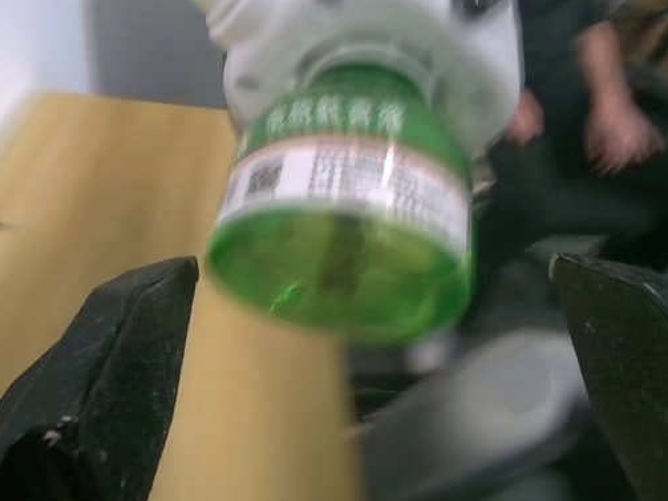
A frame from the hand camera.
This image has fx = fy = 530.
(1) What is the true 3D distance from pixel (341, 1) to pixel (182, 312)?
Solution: 6.2 centimeters.
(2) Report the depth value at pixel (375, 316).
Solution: 9.6 centimeters.
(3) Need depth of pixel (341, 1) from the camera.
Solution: 9.1 centimeters.
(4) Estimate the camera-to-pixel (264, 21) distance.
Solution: 9.7 centimeters.
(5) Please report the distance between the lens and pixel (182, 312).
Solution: 9.2 centimeters.
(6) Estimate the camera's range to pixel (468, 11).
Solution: 9.3 centimeters.
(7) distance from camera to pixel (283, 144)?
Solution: 8.3 centimeters.
